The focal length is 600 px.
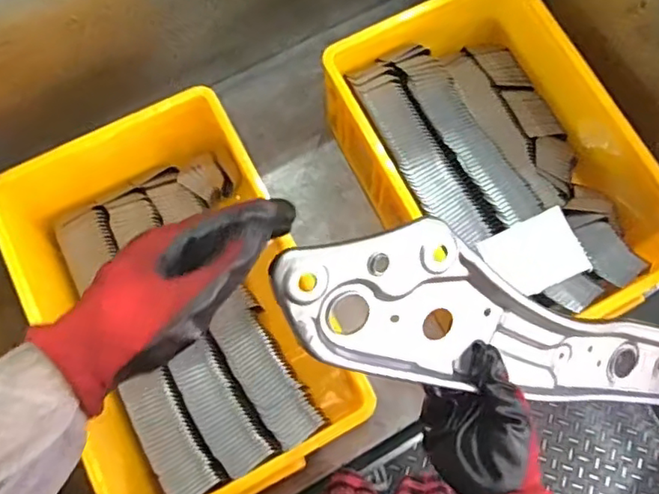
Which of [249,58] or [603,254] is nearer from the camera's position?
[603,254]

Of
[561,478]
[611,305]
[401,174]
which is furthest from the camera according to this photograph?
[561,478]

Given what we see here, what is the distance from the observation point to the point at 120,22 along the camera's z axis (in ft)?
2.69

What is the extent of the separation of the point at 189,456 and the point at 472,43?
78.4 cm

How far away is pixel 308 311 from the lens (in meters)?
0.38

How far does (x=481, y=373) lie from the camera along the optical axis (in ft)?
1.50

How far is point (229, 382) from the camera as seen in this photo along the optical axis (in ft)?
2.72

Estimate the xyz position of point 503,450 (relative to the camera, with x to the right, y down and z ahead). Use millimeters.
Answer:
(131, 154, 441)

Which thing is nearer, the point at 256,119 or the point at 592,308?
the point at 592,308

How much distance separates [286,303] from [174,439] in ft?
1.72

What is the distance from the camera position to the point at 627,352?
0.54 m

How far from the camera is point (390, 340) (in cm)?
42.7

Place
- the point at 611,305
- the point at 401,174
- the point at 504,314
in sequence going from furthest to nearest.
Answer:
the point at 401,174 → the point at 611,305 → the point at 504,314

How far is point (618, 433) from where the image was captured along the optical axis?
128.0 cm

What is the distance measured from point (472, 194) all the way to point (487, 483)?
0.47 metres

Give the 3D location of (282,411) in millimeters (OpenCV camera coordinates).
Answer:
(-62, 222, 810)

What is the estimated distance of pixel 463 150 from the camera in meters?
0.85

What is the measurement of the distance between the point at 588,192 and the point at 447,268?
56.5 centimetres

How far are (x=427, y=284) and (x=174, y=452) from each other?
536 mm

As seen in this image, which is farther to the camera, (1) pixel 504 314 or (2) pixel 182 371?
(2) pixel 182 371

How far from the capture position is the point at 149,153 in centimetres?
88.8

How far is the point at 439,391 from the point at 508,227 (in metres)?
0.40

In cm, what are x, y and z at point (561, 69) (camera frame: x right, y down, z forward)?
(35.4, -27.2, 88.8)
